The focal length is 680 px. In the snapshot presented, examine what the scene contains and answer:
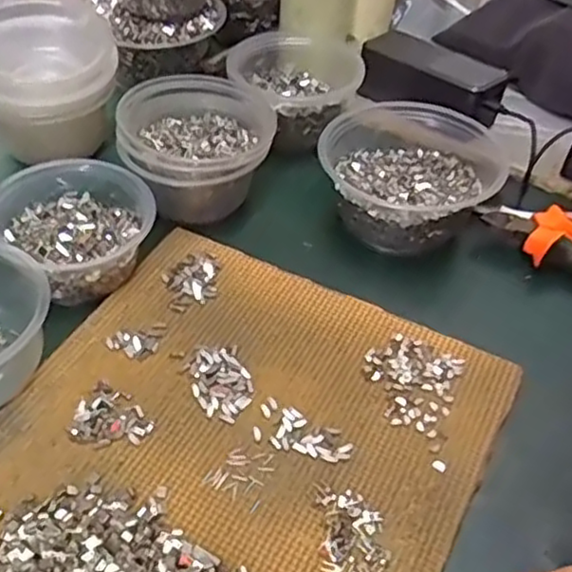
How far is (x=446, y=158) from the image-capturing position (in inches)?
21.84

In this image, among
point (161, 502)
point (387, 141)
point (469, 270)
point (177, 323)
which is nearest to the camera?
point (161, 502)

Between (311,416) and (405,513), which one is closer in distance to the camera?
(405,513)

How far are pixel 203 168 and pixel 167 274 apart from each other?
0.079 meters

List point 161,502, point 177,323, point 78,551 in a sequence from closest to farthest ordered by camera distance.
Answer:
point 78,551 < point 161,502 < point 177,323

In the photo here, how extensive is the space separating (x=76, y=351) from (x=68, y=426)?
0.060 meters

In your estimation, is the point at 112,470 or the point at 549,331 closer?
the point at 112,470

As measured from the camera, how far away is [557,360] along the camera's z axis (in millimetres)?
476

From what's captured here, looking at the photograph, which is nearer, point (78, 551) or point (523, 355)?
point (78, 551)

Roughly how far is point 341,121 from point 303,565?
13.51 inches

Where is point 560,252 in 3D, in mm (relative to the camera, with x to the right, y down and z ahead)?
(200, -23, 516)

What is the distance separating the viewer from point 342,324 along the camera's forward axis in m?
0.463

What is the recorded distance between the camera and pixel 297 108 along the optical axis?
1.884 feet

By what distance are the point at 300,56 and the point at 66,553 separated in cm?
47.6

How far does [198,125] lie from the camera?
545 millimetres

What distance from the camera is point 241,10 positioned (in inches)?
28.03

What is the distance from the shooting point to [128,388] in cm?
41.3

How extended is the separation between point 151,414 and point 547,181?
15.50 inches

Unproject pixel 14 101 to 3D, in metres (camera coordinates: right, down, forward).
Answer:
(-0.211, -0.143, 0.526)

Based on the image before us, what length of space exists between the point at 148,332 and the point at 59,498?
0.129 m

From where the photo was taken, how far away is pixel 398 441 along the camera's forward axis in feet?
1.308

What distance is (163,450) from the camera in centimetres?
38.5

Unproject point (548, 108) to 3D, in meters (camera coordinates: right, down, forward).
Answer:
(0.243, -0.163, 0.667)
